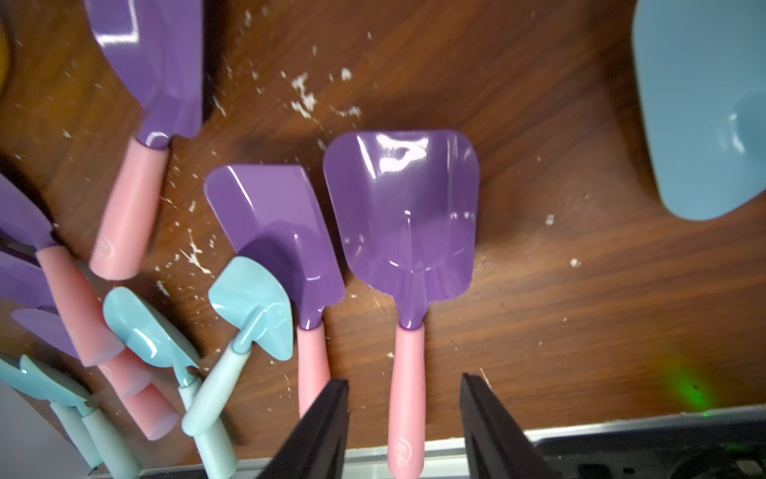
Horizontally, the gripper falls on this side of the purple shovel @ x=147, y=34 in the photo: right
In image terms, the vertical direction the purple shovel @ x=147, y=34 must move to reach the pink handle @ x=134, y=198 is down.
Direction to move the gripper sideways, toward the pink handle @ x=134, y=198: left.
